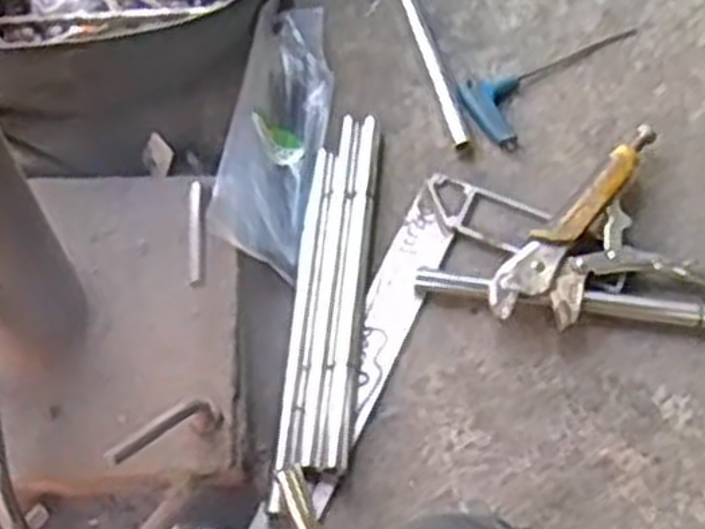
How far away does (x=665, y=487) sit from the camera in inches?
30.51

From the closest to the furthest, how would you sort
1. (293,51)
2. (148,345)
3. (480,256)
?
(148,345), (480,256), (293,51)

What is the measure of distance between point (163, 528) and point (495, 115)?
44.2 cm

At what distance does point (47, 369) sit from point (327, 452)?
0.21m

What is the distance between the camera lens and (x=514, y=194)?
889mm

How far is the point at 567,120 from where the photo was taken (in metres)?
0.91

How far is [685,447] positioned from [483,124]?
32.2cm

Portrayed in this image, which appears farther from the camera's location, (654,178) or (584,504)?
(654,178)

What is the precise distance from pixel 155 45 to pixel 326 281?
248 mm

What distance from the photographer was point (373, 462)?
31.05 inches

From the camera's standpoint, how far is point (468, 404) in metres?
0.80

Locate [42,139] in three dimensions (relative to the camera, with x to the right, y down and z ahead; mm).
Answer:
(-252, -102, 853)

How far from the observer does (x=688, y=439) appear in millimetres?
788

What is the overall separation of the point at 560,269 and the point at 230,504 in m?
0.31

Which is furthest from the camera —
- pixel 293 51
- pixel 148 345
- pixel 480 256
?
pixel 293 51

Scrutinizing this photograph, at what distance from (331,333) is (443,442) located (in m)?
0.12

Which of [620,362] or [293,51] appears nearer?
[620,362]

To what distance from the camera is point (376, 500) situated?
30.45 inches

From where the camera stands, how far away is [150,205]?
0.83m

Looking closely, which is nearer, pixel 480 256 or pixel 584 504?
pixel 584 504

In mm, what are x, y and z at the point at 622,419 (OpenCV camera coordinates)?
(210, 120, 795)

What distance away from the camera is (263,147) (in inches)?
33.84

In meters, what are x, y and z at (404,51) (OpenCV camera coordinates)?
(0.048, -0.198, 0.949)
